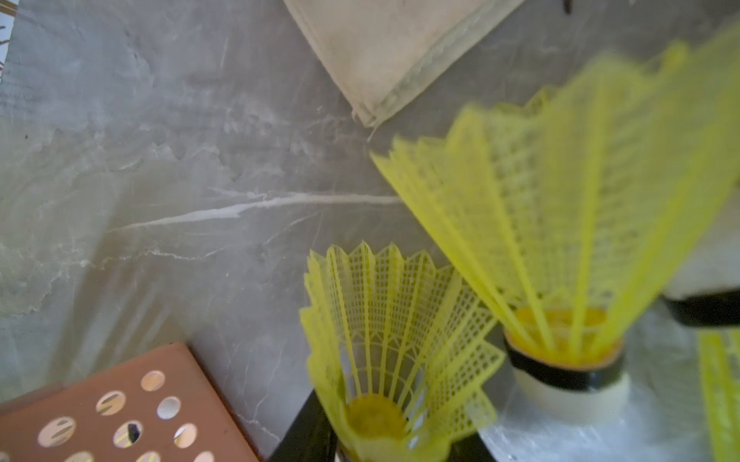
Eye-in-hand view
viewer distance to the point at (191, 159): 13.5 centimeters
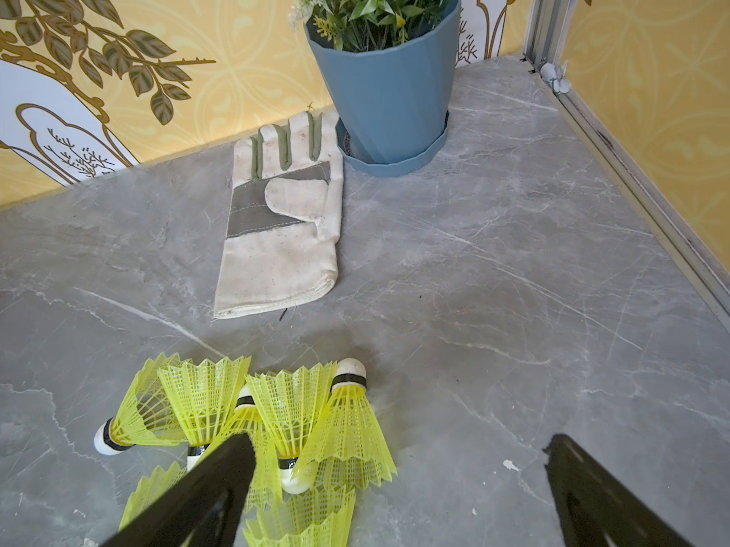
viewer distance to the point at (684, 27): 26.5 centimeters
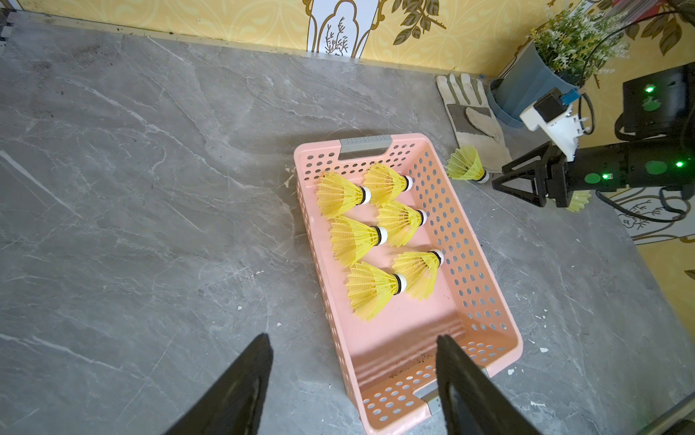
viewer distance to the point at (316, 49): 51.0 centimeters
